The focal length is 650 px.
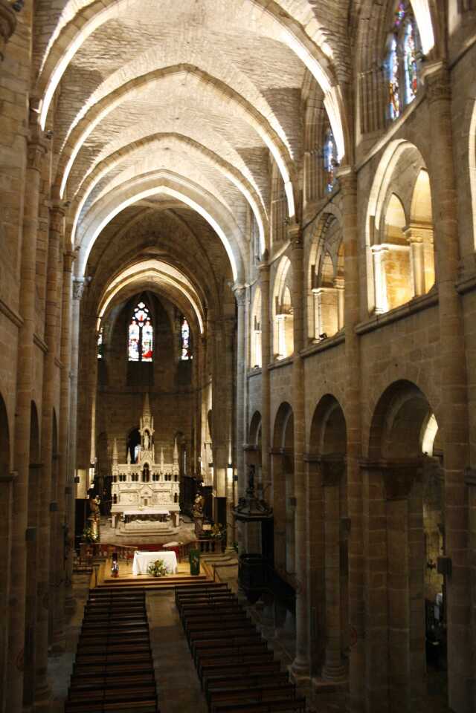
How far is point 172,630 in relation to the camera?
69.9 feet

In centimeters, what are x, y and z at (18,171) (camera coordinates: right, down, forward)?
(-411, -345, 1209)

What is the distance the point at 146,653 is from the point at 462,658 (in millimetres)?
9365

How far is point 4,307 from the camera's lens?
10.6m

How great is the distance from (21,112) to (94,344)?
91.1ft

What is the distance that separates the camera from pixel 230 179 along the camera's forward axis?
24656 millimetres

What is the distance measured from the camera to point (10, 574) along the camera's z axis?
11711 millimetres

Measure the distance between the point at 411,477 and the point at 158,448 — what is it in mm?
36719

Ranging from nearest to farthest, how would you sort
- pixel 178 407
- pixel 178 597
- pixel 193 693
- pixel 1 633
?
1. pixel 1 633
2. pixel 193 693
3. pixel 178 597
4. pixel 178 407

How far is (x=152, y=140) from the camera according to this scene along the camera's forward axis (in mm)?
24453

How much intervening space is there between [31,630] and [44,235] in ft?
32.1

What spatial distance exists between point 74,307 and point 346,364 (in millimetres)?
14689

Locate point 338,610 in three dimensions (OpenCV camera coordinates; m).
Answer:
(2.67, 6.73, 17.14)

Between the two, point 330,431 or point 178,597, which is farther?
point 178,597

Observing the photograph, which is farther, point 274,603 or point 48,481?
point 274,603

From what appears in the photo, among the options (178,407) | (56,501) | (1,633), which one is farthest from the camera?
(178,407)

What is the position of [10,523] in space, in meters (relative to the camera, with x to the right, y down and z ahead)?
(-4.05, 2.97, 11.50)

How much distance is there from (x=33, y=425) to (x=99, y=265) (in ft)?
70.2

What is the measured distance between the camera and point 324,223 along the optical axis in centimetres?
1798

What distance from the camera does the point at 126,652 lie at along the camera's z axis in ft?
54.2

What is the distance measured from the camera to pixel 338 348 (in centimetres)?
1608

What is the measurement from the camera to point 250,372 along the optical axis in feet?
85.4

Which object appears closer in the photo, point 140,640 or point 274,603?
point 140,640
